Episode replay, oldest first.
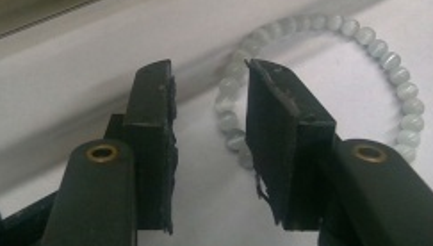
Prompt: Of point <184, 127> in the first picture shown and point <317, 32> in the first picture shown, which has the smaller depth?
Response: Point <184, 127> in the first picture shown

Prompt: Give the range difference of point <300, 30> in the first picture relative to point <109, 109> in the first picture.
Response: 25 mm

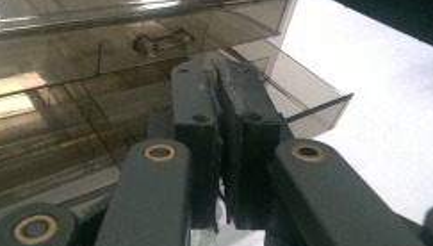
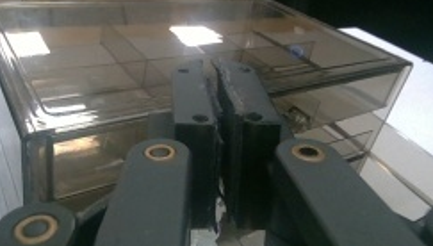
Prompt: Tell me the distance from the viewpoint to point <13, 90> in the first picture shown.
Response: 107 mm

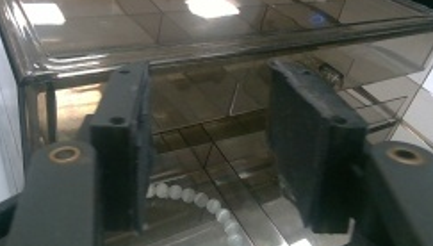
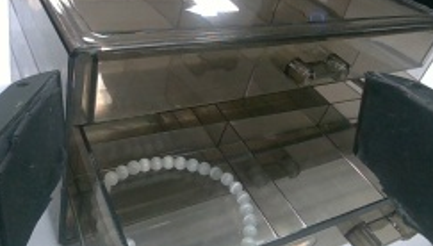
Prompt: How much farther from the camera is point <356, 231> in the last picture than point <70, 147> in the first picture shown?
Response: 61 mm

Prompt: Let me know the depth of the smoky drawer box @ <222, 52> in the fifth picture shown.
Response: 153 mm

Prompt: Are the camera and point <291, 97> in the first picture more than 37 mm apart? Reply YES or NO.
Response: YES

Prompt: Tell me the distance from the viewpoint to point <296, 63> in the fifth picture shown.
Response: 180 mm

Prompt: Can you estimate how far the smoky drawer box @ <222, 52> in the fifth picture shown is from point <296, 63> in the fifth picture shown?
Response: 44 mm

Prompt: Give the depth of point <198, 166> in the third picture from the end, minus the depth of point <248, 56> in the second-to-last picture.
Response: -66 mm

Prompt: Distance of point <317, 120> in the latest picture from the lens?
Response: 233 mm

